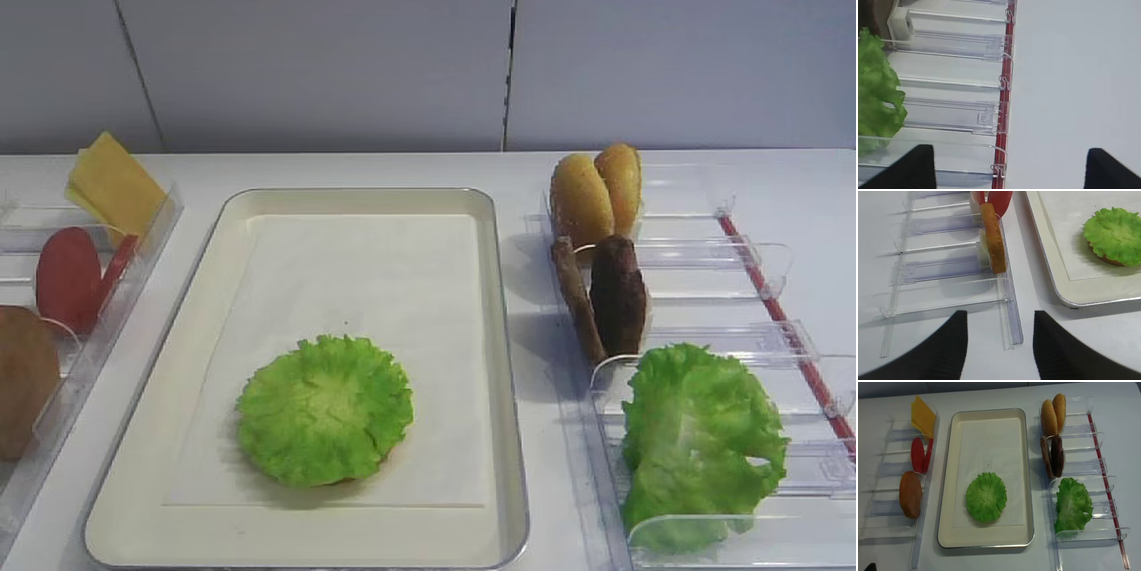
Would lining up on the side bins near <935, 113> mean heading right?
no
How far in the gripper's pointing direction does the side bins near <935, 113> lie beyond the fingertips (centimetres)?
20.0 centimeters
